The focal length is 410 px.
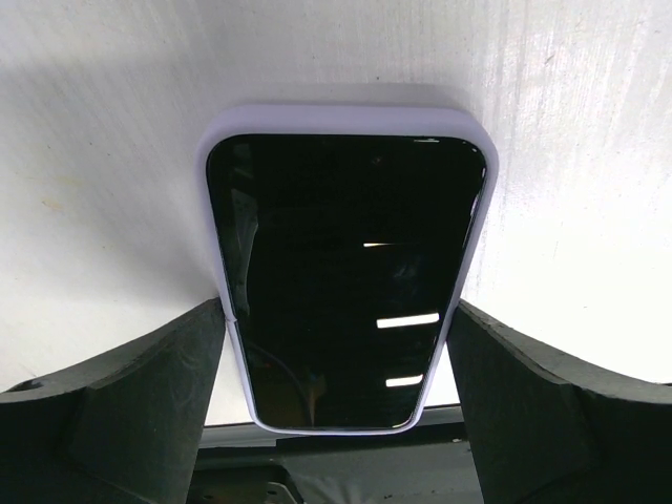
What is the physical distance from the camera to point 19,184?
0.111 m

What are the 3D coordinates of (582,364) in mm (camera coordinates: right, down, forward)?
(52, 23, 87)

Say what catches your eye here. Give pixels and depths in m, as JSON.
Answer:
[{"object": "desk", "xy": [105, 158], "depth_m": 0.106}, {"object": "lavender phone", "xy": [347, 278], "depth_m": 0.124}]

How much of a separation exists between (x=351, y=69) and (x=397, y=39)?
1.2cm

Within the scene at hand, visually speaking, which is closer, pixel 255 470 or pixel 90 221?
pixel 90 221

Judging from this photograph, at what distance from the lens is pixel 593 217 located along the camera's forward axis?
0.401 feet

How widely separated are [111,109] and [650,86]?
0.419ft

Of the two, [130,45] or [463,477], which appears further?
[463,477]

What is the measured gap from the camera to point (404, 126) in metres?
0.095

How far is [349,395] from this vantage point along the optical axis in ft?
0.551

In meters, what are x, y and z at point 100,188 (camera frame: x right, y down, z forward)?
(-0.066, -0.019, 0.112)

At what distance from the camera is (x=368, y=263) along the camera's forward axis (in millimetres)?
120

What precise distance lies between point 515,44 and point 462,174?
30 mm

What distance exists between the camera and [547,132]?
0.103 metres

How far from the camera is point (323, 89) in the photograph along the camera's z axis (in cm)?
9.5

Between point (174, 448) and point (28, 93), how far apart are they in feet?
0.304

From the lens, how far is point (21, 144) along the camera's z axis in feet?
0.338

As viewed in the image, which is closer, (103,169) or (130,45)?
(130,45)
